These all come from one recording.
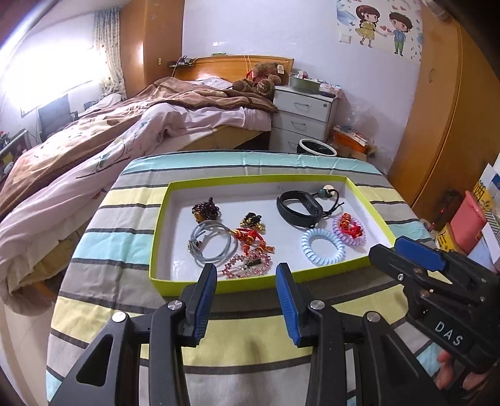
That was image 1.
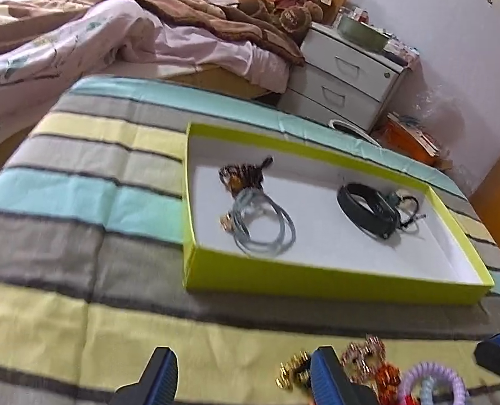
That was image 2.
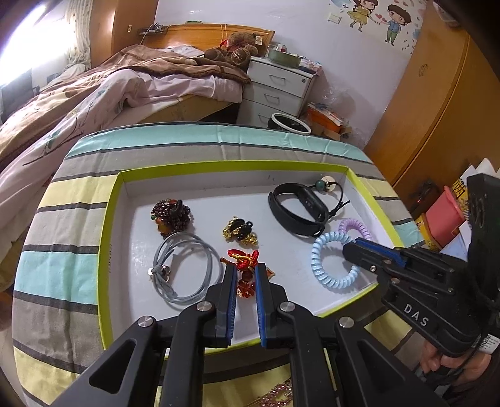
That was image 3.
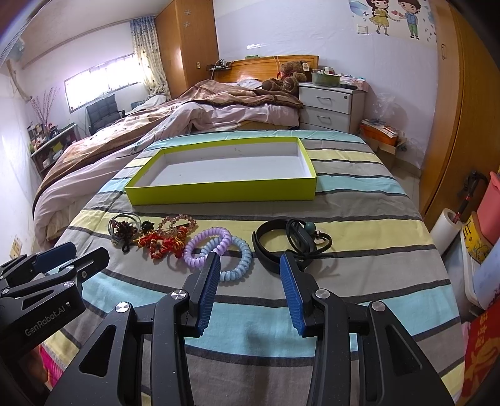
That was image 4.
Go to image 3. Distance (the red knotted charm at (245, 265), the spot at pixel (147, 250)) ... 0.081 m.
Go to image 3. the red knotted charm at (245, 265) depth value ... 0.129 m.
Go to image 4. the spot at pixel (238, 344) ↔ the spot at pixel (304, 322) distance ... 0.085 m.
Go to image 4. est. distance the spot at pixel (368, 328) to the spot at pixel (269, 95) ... 1.373 m.
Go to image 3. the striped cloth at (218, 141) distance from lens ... 0.255 m.
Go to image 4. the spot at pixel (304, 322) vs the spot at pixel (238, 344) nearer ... The spot at pixel (304, 322).
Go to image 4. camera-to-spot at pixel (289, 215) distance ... 0.228 m.
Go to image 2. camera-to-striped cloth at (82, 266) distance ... 0.174 m.
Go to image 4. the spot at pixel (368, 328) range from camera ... 0.058 m.
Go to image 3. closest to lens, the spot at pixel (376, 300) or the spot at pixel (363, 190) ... The spot at pixel (376, 300).
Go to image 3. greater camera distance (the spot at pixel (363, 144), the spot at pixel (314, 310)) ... The spot at pixel (363, 144).
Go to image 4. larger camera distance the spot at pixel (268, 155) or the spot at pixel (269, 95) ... The spot at pixel (269, 95).
